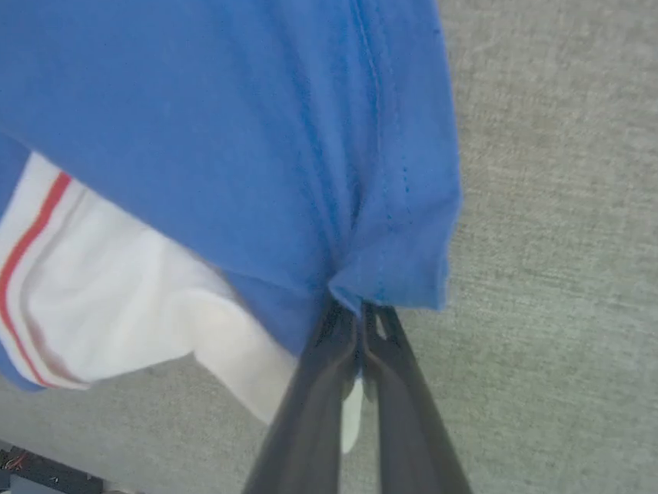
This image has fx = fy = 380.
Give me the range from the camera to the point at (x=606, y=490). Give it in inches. Roughly 4 in from the viewpoint.
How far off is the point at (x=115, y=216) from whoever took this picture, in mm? Maybe 103 mm.
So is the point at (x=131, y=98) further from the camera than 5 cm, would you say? Yes
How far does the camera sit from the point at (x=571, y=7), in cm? The point at (x=571, y=7) sits about 8 cm away.
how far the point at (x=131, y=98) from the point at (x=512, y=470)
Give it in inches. 6 in
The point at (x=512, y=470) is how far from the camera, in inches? That's 4 in.
